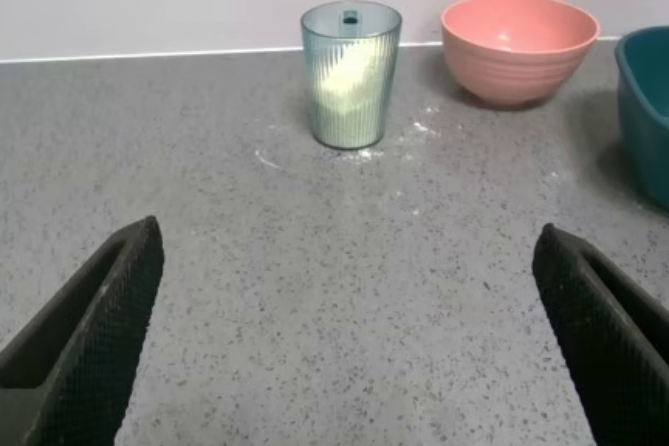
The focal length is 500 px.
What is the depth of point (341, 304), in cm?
34.1
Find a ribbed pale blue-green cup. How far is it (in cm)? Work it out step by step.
Location: (338, 106)
Opposite edges: (307, 75), (392, 75)
Span in the image = 392 - 307 = 85 px
Real span ~ 7.2 cm
Depth = focal length * real span / span in the image = 500 * 7.2 / 85 = 42.4 cm
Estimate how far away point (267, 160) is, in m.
0.47
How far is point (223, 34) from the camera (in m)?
0.63
